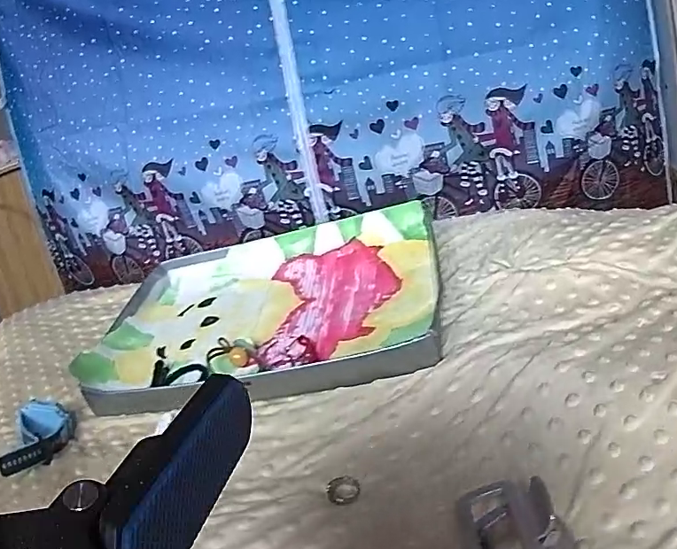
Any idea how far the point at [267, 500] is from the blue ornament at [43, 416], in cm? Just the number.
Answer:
26
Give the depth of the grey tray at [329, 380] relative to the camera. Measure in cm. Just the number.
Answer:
42
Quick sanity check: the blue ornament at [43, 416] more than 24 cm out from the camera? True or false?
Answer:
true
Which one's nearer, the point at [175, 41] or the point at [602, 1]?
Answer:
point at [602, 1]
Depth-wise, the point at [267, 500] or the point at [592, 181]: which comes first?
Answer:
point at [267, 500]
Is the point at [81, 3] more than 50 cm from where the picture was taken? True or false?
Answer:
true
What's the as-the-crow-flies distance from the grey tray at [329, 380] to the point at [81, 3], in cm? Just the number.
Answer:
110
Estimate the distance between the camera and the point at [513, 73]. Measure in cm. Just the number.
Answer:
95
